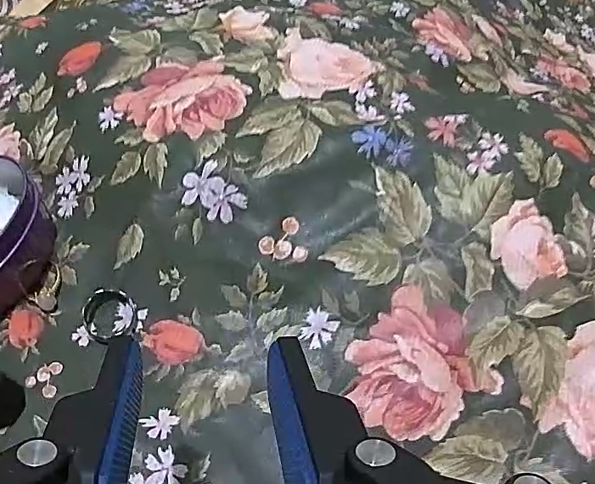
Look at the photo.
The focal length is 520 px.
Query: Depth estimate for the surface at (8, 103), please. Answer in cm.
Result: 25.9 cm or so.
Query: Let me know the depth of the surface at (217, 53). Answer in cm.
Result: Approximately 25.4 cm.
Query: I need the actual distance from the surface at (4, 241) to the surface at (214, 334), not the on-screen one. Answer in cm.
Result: The distance is about 8.9 cm.
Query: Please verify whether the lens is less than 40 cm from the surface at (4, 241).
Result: Yes.
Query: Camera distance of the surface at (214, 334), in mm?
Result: Maybe 193 mm.
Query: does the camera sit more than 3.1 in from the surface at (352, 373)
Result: Yes.
